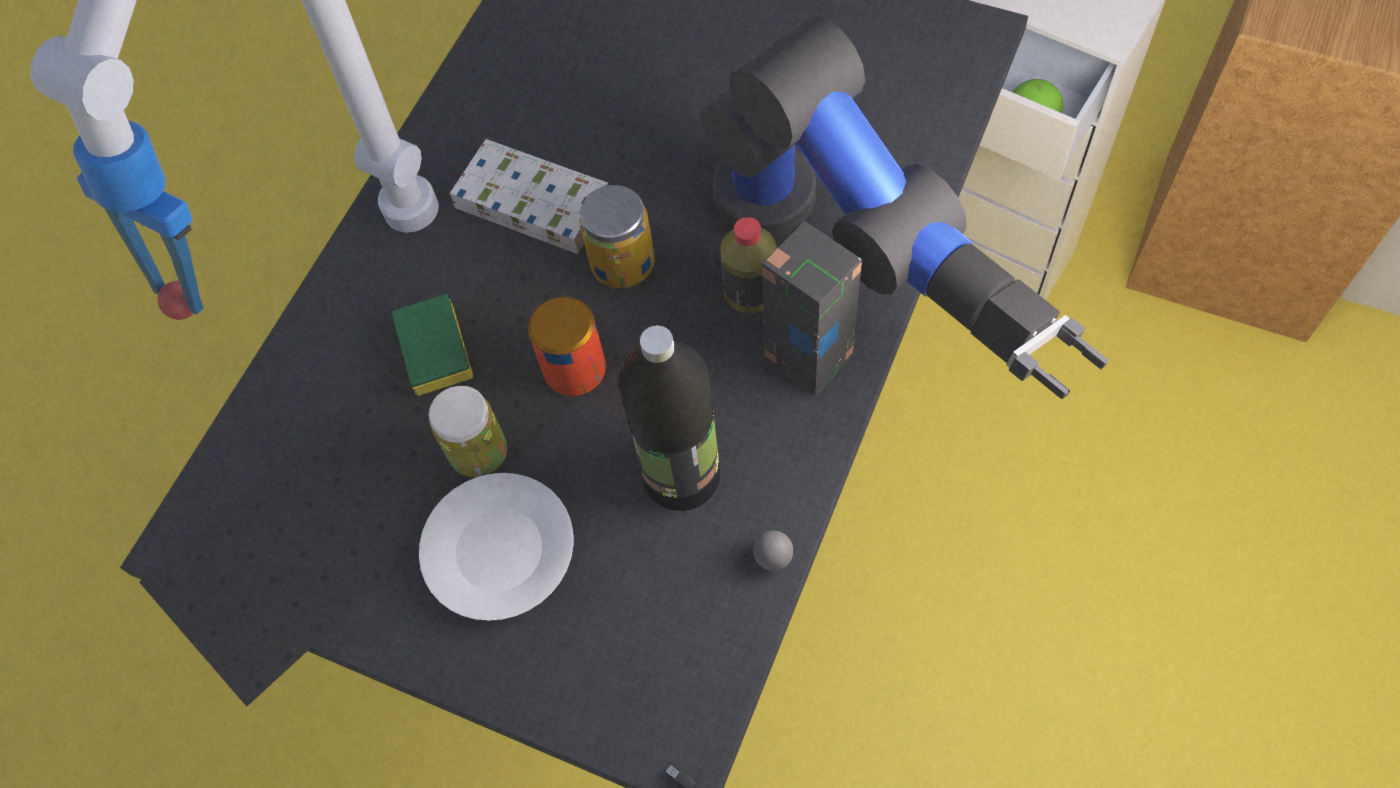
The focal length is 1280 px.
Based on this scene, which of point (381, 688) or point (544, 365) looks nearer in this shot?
point (544, 365)

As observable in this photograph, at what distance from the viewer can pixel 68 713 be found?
2226 mm

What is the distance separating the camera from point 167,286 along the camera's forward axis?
1.289m

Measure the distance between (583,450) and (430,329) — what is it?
0.784 feet

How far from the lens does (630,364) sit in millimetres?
1218

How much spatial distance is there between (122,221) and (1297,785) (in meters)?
1.892

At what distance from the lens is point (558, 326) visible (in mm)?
1415

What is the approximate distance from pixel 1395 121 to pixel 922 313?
0.878 metres

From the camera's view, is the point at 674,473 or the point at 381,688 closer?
the point at 674,473

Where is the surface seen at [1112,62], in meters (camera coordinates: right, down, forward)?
(0.596, -0.479, 1.852)

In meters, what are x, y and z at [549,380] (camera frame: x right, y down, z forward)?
(-0.174, -0.016, 1.478)

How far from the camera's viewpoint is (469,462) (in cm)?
141.6

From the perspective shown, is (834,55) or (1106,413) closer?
(834,55)

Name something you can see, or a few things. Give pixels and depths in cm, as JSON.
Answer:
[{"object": "sponge", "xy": [432, 344], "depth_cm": 150.9}, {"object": "jar", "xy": [617, 236], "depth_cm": 146.4}]

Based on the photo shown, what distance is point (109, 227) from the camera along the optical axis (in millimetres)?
2694

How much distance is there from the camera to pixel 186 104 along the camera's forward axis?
2.834 m

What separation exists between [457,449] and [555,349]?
0.151 m

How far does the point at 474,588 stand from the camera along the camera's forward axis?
4.573 feet
